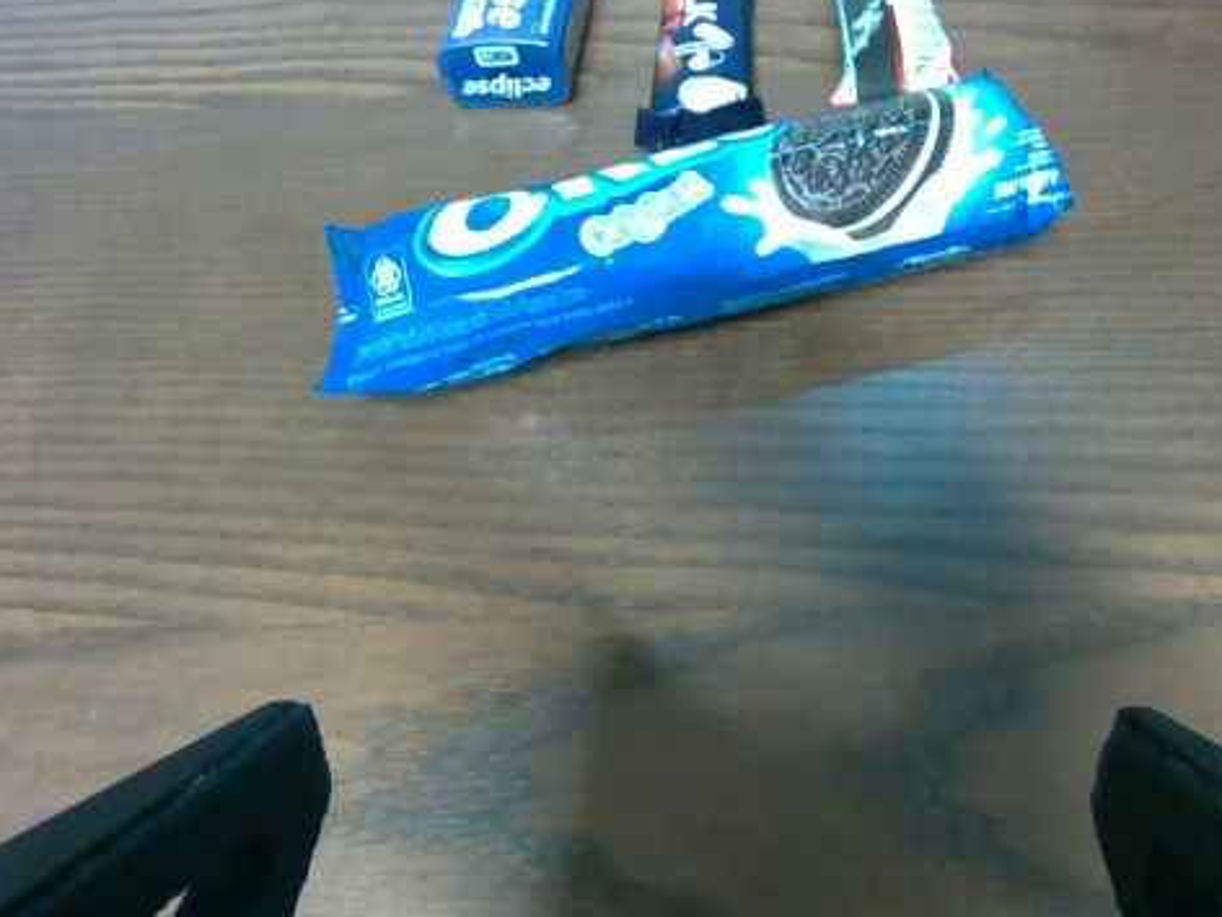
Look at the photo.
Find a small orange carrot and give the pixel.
I can't answer that: there isn't a small orange carrot in the photo.

Give a pixel on the Oreo packet, and its distance along the optical axis in cm.
<697, 231>, 19.2 centimeters

